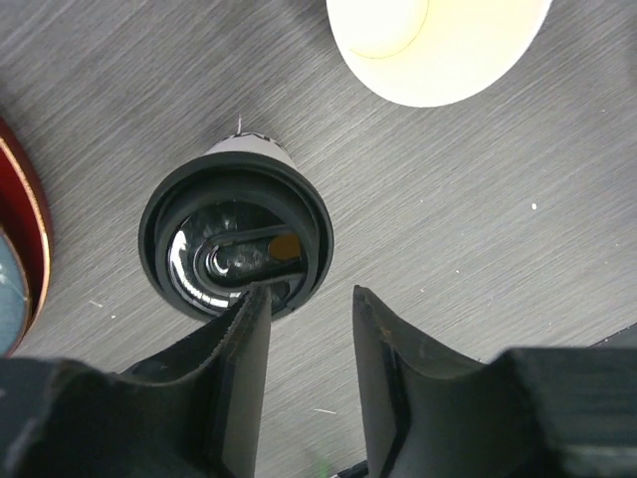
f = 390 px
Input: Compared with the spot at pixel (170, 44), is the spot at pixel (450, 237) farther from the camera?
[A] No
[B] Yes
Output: [B] Yes
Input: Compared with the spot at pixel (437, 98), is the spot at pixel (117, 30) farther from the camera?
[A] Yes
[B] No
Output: [A] Yes
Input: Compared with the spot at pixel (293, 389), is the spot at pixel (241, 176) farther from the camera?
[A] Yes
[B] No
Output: [B] No
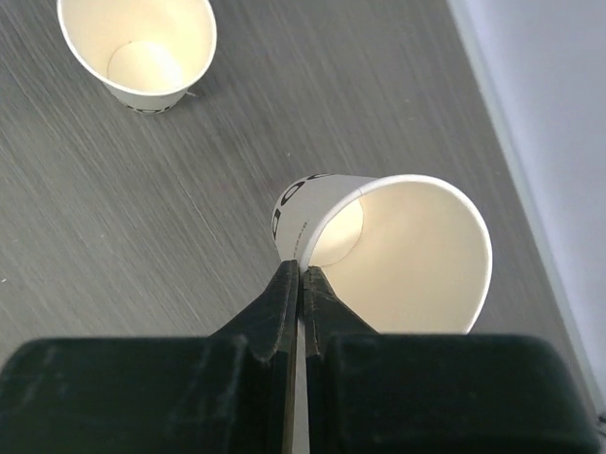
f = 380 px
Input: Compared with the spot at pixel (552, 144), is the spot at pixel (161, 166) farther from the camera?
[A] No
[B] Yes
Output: [A] No
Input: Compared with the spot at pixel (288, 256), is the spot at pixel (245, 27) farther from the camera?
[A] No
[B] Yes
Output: [B] Yes
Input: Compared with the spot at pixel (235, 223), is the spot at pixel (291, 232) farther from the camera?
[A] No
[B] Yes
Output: [A] No
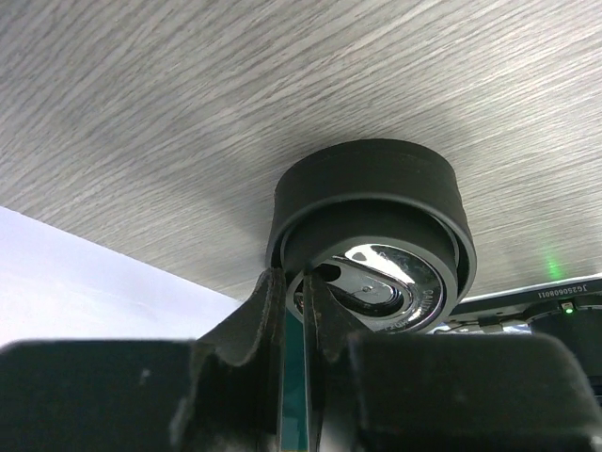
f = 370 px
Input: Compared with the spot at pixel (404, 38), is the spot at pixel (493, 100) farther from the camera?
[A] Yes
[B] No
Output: [A] Yes
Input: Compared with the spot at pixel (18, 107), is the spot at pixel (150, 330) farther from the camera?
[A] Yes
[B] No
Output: [A] Yes
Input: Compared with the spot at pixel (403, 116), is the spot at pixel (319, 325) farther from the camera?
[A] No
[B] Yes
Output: [A] No
